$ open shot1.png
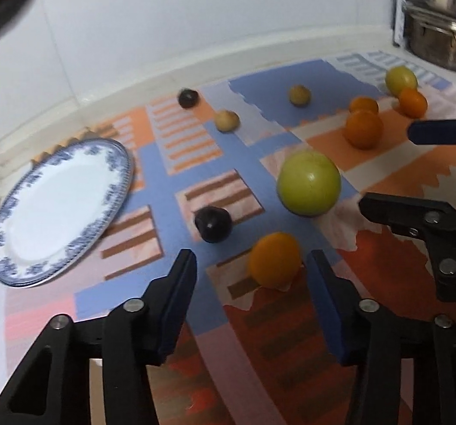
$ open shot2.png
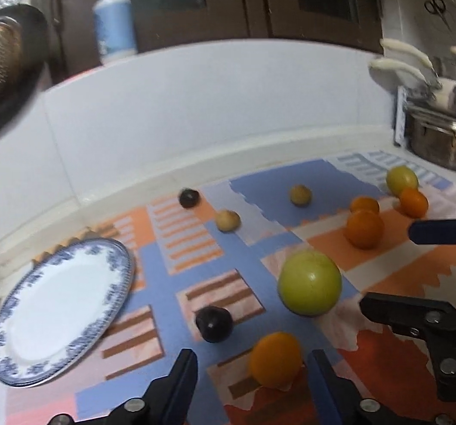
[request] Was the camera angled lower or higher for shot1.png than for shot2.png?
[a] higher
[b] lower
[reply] b
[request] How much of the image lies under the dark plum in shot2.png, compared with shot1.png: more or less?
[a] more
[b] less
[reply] b
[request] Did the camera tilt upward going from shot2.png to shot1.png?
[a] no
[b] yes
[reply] a
